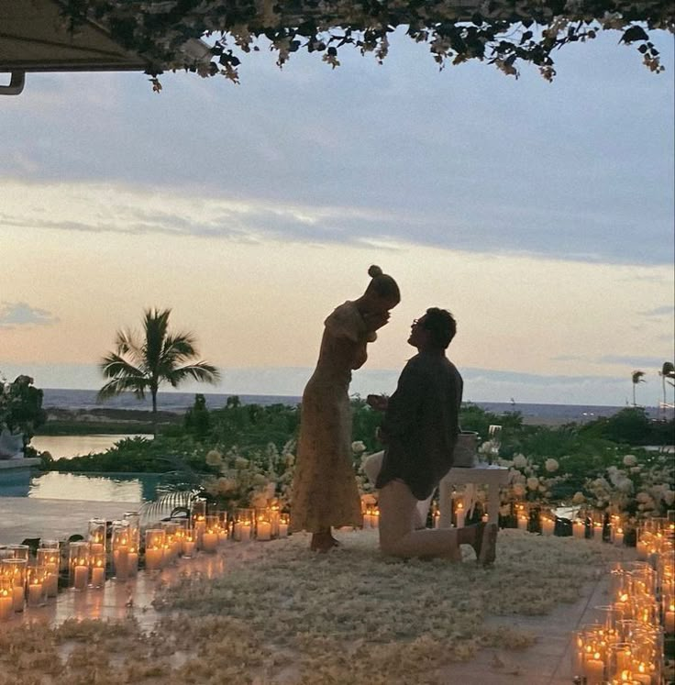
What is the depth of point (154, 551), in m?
4.770
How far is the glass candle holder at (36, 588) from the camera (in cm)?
397.9
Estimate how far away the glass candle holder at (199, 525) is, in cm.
541.4
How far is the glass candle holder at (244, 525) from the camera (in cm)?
573.8
